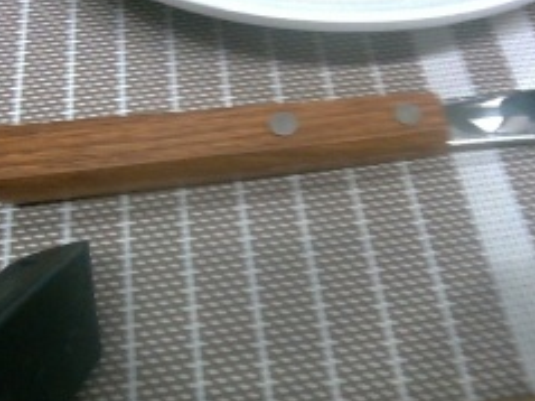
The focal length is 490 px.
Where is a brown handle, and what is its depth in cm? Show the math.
Pixel: (97, 155)
Endpoints: (212, 110), (217, 180)
Apparent size = sqrt((217 - 212)^2 + (180 - 110)^2) = 70 px
Actual size ≈ 1.5 cm
Distance = focal length * actual size / apparent size = 490 * 1.5 / 70 = 10.5 cm
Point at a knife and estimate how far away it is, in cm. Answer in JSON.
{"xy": [144, 151], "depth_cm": 9.9}
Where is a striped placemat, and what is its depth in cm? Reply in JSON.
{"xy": [332, 301], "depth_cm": 10.1}
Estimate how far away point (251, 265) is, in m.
0.103
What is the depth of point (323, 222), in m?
0.107
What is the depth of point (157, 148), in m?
0.100
